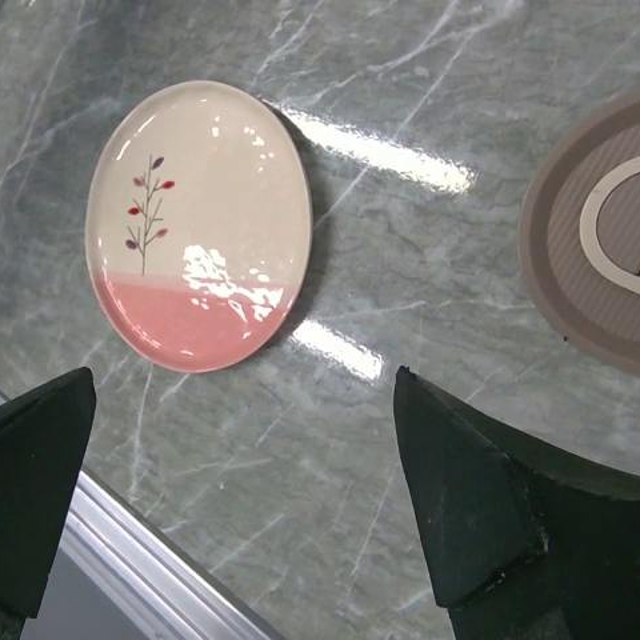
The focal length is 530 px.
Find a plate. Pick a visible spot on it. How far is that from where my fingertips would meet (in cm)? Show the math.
Where the fingertips would meet: pixel (240, 382), depth ≈ 14.9 cm
Plate: pixel (200, 220), depth ≈ 38.3 cm
Ahead = object depth - fingertip depth = 38.3 - 14.9 = 23.4 cm
Right of the fingertips ≈ -3.7 cm
Down from the fingertips ≈ -8.9 cm
Straight-line distance = √(ahead² + right² + down²) = √(23.4² + (-3.7)² + (-8.9)²) = 25.3 cm
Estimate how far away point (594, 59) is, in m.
0.260
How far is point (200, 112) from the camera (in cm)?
37.7
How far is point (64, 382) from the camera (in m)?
0.130
